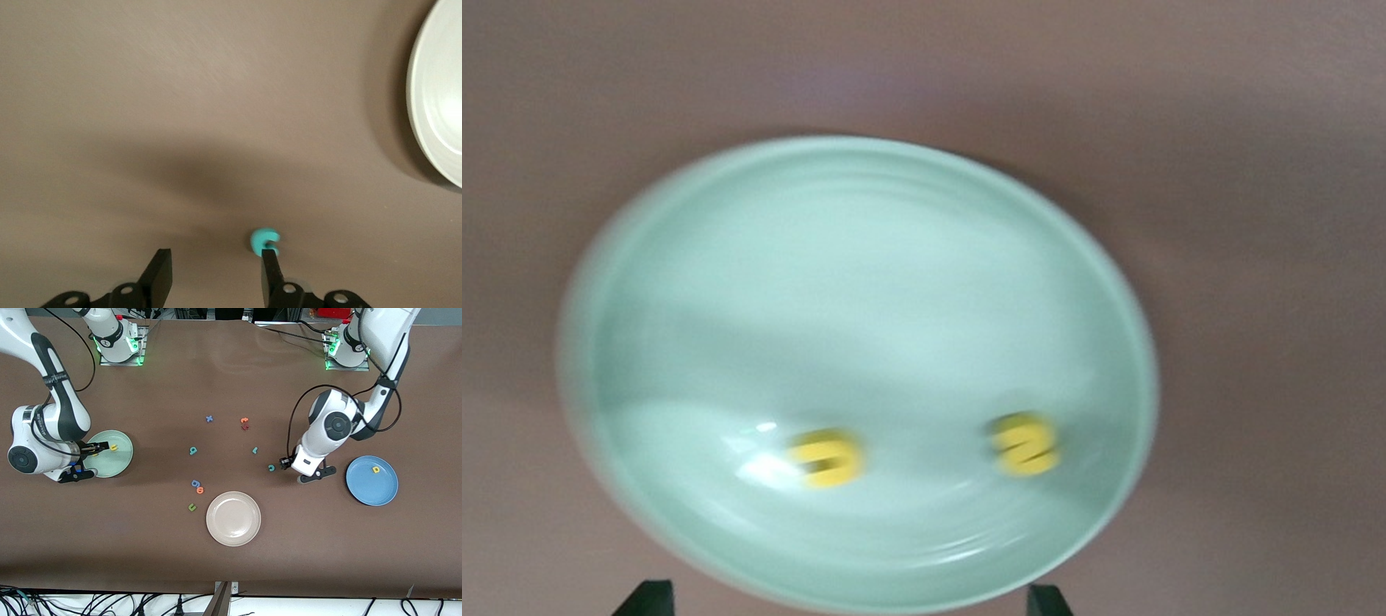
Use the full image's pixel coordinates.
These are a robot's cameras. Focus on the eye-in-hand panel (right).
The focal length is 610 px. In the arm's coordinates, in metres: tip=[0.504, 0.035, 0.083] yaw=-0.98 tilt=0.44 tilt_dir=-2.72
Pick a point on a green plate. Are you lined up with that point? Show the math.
Green plate: at (863, 266)
Spot straight below the gripper: (881, 418)
Gap right in the image ≈ -0.005 m
Gap up in the image ≈ 0.064 m
Image right, in the arm's axes = (cos(yaw), sin(yaw)) = (cos(-0.98), sin(-0.98)) = (0.557, -0.830)
Image up, in the arm's axes = (-sin(yaw), cos(yaw)) = (0.830, 0.557)
Move = gap right * image right + gap up * image up = -0.005 * (0.557, -0.830) + 0.064 * (0.830, 0.557) = (0.050, 0.040) m
New position = tip + move = (0.504, 0.035) + (0.050, 0.040) = (0.554, 0.075) m
Distance to move = sqrt(0.050^2 + 0.040^2) = 0.064 m
Lined up (within 0.02 m)? 0.064 >= 0.02, so no
